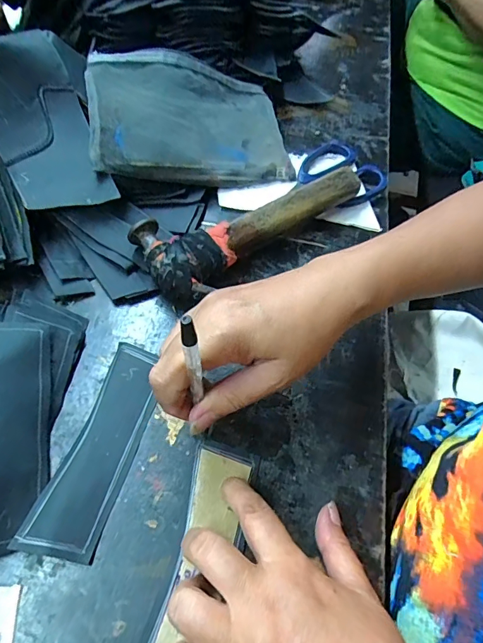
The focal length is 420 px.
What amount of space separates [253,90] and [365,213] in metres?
0.19

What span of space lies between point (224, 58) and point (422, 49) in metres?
0.47

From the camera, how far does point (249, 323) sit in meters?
0.23

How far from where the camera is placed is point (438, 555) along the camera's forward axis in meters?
0.23

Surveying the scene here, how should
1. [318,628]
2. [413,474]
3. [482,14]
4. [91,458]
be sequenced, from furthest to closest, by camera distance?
[482,14]
[413,474]
[91,458]
[318,628]

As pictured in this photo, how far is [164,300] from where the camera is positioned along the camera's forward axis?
1.218ft

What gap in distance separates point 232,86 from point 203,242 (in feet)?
0.72

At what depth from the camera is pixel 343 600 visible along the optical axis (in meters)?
0.21

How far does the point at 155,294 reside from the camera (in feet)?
1.22

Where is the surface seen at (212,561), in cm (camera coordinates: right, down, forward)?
(-1.5, 12.5, 21.9)

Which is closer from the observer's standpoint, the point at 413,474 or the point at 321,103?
the point at 413,474

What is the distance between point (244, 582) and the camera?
21.2 centimetres

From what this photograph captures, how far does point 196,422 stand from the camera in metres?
0.25

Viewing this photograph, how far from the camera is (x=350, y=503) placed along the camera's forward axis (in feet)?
0.95

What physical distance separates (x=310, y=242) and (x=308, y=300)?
0.18 m

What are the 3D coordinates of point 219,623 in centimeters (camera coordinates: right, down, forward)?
(-1.1, 14.6, 20.3)

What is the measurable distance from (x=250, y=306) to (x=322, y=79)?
460 mm

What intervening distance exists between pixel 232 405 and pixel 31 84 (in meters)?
0.34

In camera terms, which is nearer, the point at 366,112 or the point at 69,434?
the point at 69,434

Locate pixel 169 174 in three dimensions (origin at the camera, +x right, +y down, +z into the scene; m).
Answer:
(-0.070, -0.144, 0.410)

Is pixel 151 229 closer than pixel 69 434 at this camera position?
No

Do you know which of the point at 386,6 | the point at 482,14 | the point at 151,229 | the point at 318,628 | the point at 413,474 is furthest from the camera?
the point at 386,6

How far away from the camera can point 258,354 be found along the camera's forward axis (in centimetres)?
23.8
